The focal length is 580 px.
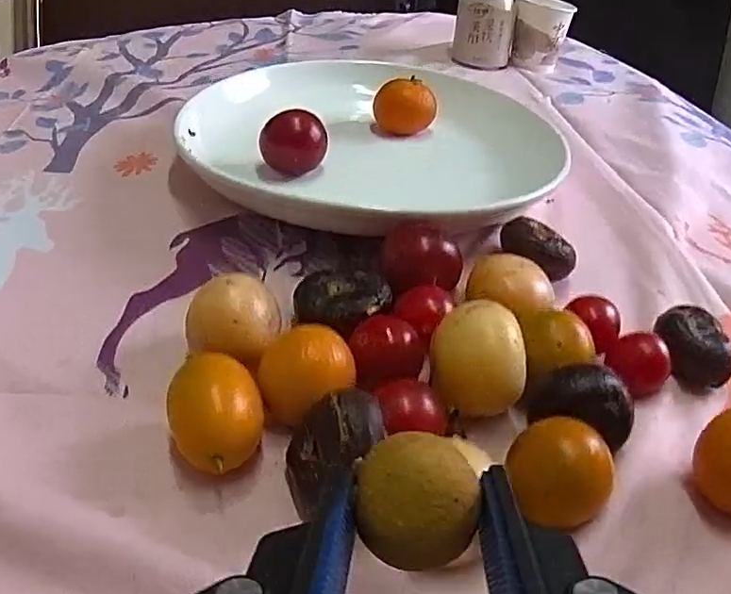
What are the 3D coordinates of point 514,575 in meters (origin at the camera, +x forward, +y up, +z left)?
(0.078, -0.042, -0.022)

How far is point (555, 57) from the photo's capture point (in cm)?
61.4

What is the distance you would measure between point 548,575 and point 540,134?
0.37 m

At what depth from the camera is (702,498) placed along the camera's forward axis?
0.19m

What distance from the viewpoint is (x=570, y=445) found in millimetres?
173

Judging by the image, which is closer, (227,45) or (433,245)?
(433,245)

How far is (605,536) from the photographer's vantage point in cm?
17.6

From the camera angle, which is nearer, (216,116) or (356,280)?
(356,280)

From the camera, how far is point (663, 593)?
0.506 ft

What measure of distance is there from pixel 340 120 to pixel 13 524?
14.07 inches

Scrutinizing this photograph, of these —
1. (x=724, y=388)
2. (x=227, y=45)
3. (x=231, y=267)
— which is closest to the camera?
(x=724, y=388)

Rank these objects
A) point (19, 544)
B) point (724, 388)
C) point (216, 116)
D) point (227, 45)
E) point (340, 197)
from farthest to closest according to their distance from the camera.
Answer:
1. point (227, 45)
2. point (216, 116)
3. point (340, 197)
4. point (724, 388)
5. point (19, 544)

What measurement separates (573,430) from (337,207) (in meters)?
0.15

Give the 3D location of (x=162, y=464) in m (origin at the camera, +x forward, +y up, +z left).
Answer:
(0.198, -0.060, 0.075)

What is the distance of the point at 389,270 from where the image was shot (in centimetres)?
26.3

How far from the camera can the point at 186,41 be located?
63.1 centimetres

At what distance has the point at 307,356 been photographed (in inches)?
8.06

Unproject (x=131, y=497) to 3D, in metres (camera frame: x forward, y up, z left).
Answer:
(0.184, -0.068, 0.083)

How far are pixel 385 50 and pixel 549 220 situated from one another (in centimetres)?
37.3

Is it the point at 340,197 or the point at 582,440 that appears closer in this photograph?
the point at 582,440

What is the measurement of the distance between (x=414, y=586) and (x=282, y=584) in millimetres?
102

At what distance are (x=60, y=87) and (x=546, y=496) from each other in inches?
22.90

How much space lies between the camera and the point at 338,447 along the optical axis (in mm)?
168
